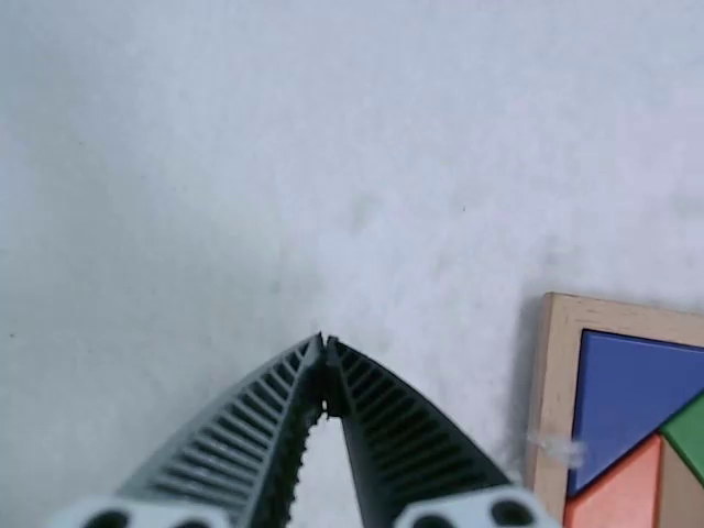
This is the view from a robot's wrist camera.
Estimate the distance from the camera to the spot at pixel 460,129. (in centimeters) The depth is 16.0 cm.
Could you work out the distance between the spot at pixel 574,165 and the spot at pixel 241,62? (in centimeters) Straight line: 11.3 cm.
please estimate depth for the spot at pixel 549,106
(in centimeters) Roughly 16.1 cm from the viewpoint.
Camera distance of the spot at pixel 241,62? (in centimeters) Its depth is about 16.3 cm.
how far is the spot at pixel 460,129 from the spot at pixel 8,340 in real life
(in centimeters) Just about 15.7 cm.
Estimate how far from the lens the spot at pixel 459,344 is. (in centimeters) 15.4 cm.
